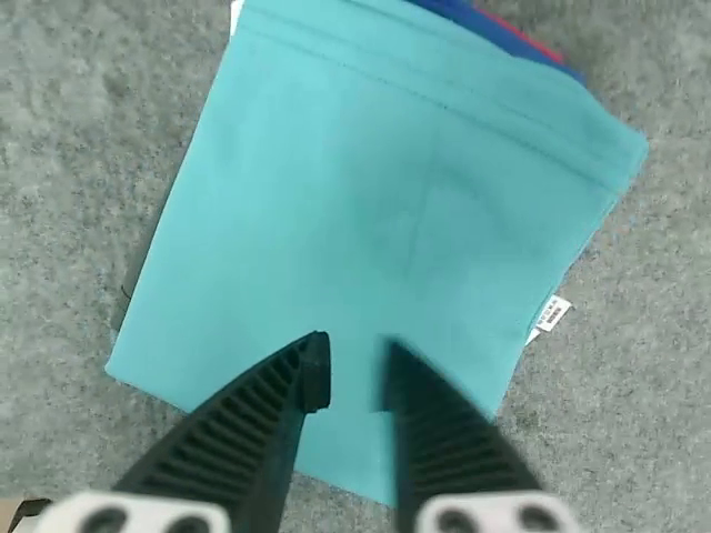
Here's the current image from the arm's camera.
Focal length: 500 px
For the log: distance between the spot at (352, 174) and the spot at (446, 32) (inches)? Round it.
2
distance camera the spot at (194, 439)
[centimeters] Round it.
9
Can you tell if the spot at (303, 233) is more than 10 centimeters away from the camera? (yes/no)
yes
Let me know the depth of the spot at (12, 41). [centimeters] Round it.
22
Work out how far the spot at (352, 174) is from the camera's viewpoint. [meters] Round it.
0.19
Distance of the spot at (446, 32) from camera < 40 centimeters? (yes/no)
yes
